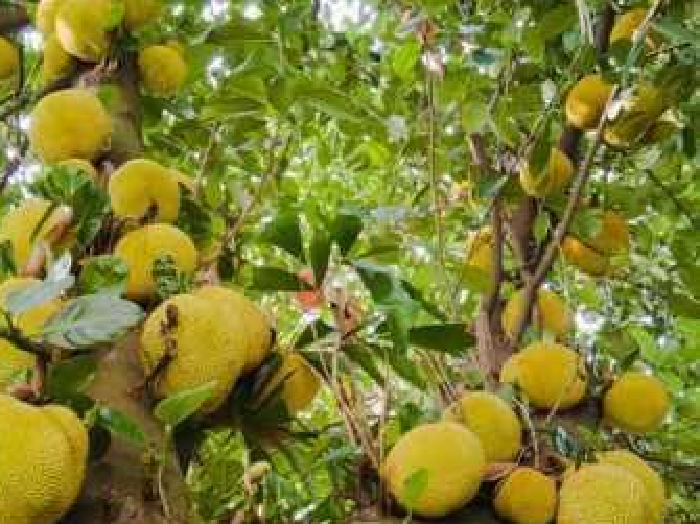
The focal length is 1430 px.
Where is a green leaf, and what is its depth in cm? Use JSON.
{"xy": [90, 322], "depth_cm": 253.4}
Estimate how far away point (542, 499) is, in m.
3.04
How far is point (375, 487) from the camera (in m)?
3.08
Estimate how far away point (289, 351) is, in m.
3.23
